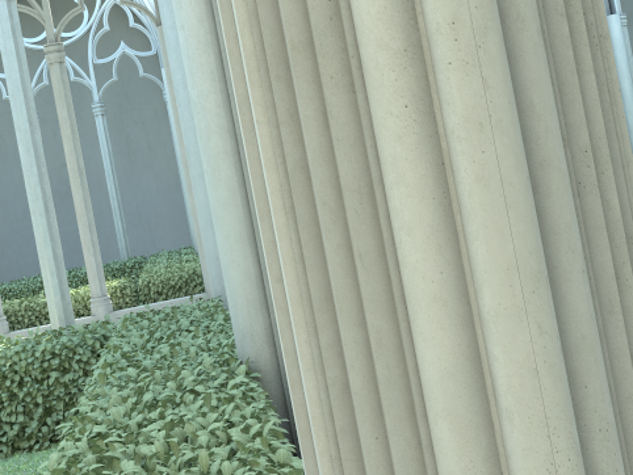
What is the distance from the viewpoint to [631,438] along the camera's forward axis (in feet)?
6.95

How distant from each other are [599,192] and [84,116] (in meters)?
26.0

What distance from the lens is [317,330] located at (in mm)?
2134

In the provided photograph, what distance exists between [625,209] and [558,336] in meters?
0.38

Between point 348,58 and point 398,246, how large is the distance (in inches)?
13.5

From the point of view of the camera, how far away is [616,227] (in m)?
2.14

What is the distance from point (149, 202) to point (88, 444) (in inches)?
906

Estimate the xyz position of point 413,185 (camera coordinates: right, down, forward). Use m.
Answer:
(0.16, -0.09, 1.96)

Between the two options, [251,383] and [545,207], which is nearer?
[545,207]

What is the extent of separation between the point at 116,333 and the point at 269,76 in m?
6.95

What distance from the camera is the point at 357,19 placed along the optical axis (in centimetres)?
198

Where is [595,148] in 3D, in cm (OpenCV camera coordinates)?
(52, -16, 213)

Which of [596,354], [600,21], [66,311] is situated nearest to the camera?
[596,354]

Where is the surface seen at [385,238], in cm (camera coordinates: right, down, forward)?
(12, 0, 202)

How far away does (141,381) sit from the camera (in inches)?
246

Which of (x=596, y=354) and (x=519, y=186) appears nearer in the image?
(x=519, y=186)

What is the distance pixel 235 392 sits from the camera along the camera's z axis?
198 inches

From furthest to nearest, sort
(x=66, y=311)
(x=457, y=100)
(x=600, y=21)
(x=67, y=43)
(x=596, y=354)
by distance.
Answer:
(x=67, y=43), (x=66, y=311), (x=600, y=21), (x=596, y=354), (x=457, y=100)

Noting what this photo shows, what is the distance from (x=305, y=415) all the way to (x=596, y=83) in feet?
3.15

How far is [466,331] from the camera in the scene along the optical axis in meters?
1.97

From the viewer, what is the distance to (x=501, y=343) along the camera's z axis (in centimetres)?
191

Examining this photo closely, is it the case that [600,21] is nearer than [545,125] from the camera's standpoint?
No

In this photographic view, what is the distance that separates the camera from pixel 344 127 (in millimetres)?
2041
